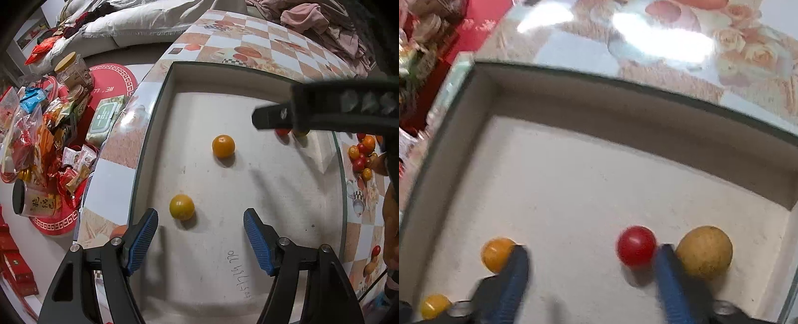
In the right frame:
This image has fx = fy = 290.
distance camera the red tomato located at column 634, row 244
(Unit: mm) ~125 mm
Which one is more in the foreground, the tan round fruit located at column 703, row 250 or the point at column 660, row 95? The tan round fruit located at column 703, row 250
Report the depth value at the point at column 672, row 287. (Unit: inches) ~3.5 in
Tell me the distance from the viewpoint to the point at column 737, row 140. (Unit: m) ~0.133 m
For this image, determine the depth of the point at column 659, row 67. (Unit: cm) ~17.4 cm
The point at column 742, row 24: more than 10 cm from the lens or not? Yes
